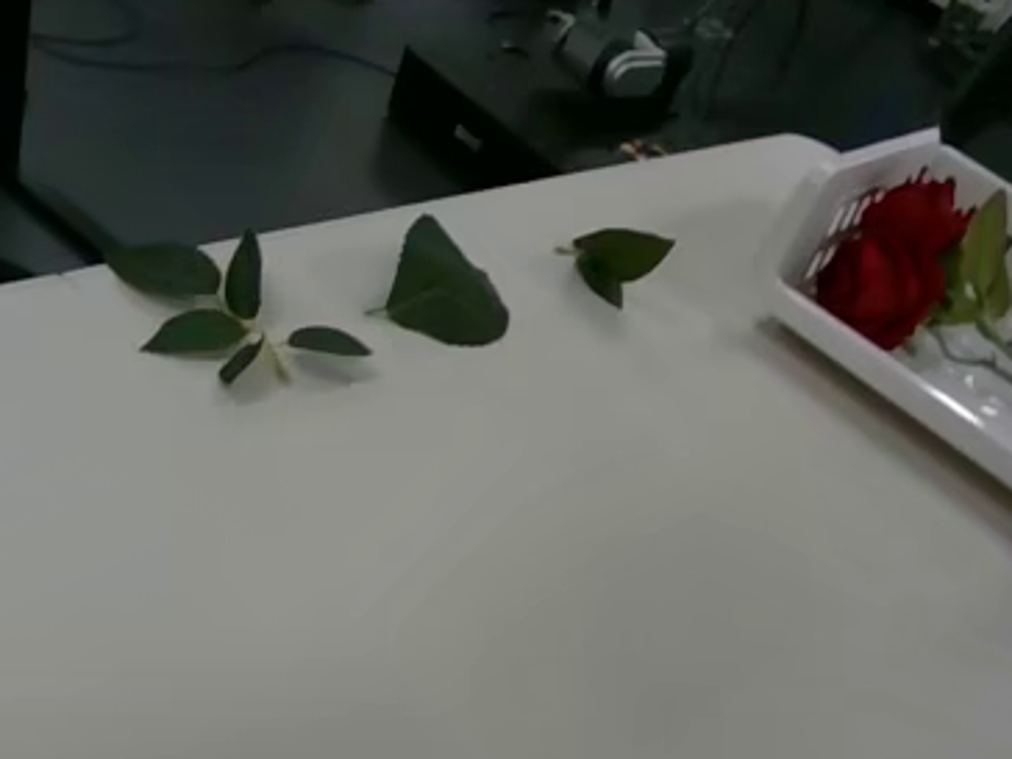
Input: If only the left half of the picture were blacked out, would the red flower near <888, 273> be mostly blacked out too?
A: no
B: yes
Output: A: no
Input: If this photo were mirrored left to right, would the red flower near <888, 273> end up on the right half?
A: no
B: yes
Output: A: no
